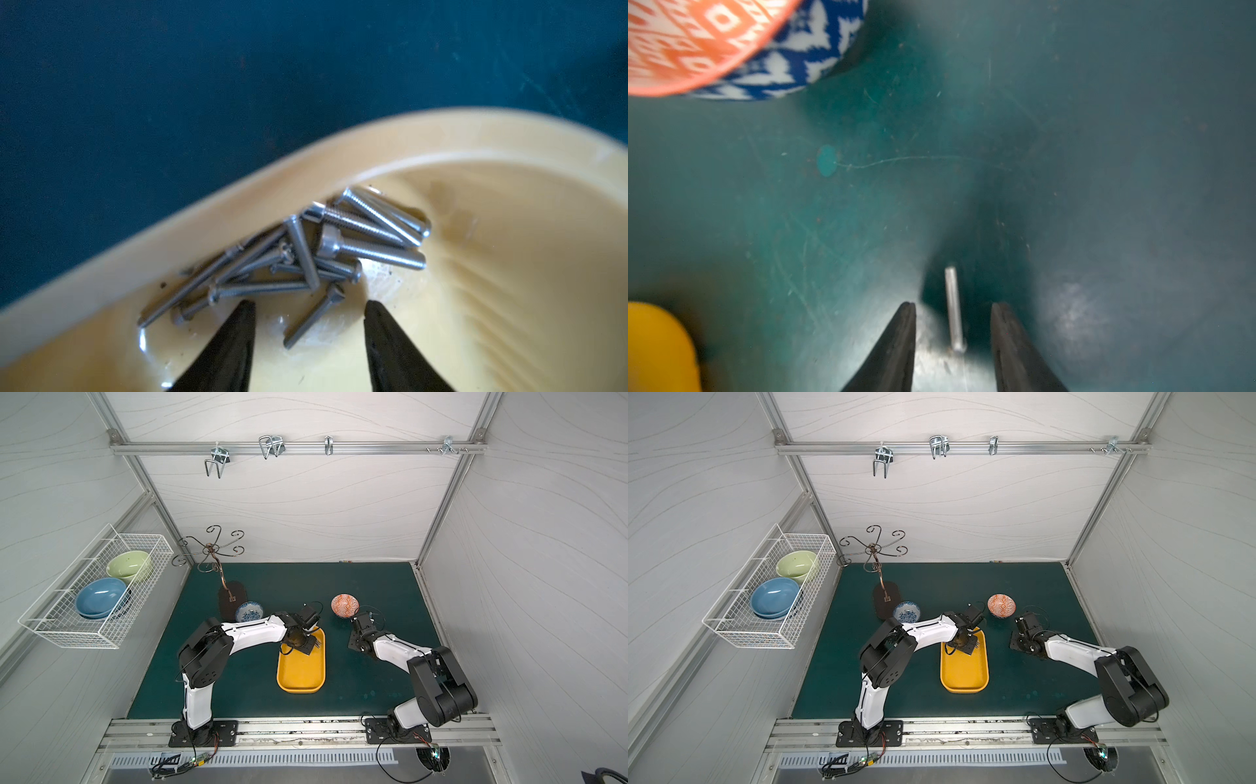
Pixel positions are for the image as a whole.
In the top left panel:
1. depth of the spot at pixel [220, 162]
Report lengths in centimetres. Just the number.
8.4
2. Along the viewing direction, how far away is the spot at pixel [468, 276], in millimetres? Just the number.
87
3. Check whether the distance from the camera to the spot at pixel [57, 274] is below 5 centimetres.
no
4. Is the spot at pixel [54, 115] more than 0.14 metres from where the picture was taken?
no
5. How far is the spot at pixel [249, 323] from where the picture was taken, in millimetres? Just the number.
88
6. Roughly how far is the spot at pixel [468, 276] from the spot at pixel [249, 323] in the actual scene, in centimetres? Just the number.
8.9
